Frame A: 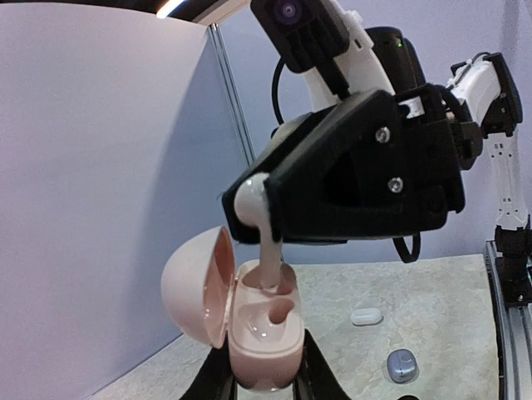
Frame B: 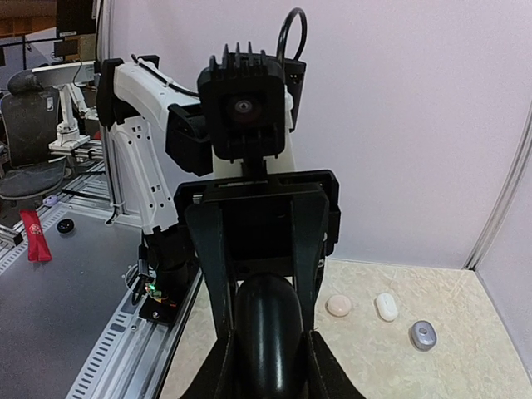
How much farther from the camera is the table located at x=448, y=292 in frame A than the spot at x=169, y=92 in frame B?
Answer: 7.5 inches
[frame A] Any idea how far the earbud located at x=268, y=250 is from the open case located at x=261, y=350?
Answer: 1.1 inches
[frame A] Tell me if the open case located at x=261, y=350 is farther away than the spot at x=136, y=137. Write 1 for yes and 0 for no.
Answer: 0
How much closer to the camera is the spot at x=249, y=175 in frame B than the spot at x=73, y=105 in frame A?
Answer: 14.5 inches
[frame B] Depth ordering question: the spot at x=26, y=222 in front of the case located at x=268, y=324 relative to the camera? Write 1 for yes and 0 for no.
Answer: 0
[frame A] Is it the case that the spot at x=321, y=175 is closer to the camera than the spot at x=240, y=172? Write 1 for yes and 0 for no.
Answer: 1
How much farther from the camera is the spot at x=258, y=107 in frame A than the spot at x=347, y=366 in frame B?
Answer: 21.9 inches
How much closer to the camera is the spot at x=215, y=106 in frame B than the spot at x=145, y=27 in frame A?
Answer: 23.7 inches
